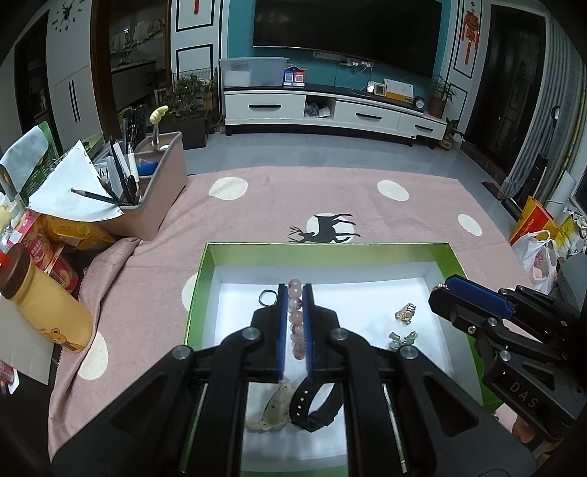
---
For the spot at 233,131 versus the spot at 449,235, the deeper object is the spot at 233,131.
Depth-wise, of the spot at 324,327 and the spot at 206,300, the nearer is the spot at 324,327.
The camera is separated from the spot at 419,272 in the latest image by 26.2 cm.
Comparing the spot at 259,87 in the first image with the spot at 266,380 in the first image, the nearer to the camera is the spot at 266,380 in the first image.
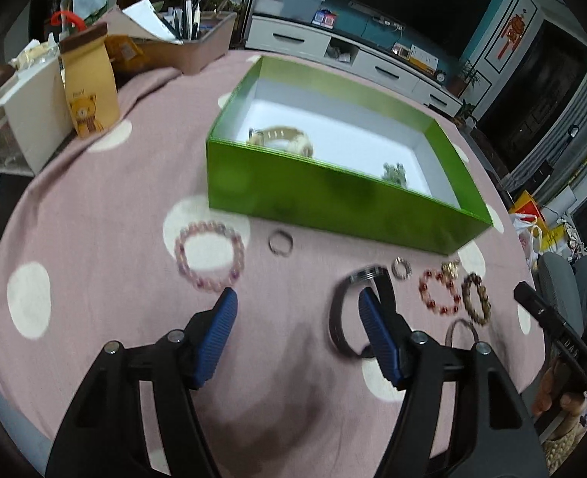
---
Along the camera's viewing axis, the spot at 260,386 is 13.1 cm out.
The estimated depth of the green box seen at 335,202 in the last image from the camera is 16.9 cm.
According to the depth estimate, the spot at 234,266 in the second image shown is 16.9 cm from the camera.
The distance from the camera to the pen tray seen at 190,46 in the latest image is 24.6 cm.
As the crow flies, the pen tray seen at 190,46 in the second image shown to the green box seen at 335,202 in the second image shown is 34.3 cm.
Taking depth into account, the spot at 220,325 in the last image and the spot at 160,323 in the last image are 7.4 cm apart.
